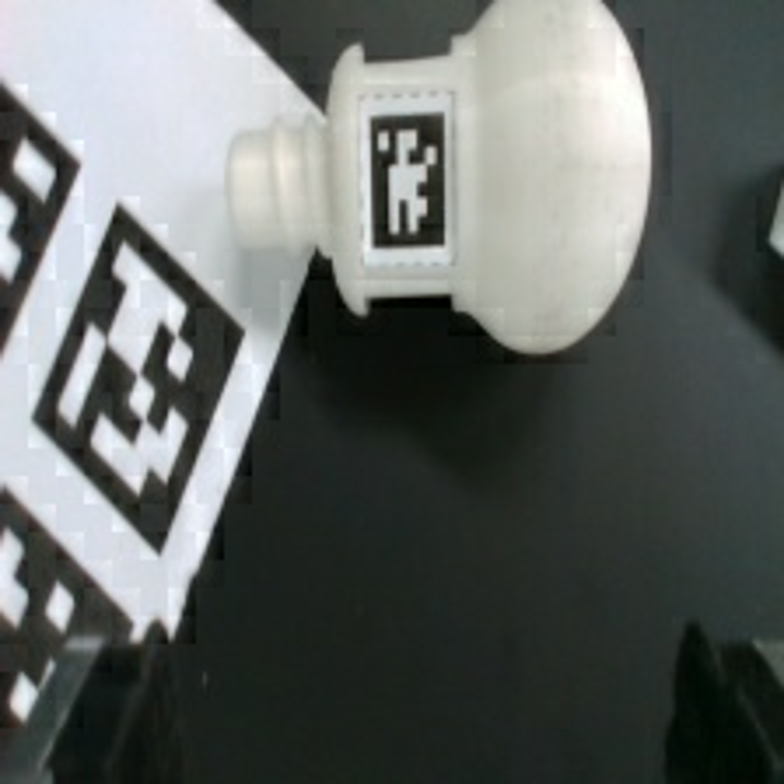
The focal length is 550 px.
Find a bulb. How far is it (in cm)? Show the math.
Location: (505, 176)
Edge pixels: (229, 176), (649, 176)
Size in the image = 649 - 229 = 420 px
Real size: about 11.6 cm
Depth = focal length * real size / size in the image = 550 * 11.6 / 420 = 15.2 cm
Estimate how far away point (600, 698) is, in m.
0.186
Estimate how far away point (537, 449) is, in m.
0.190
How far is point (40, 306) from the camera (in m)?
0.179
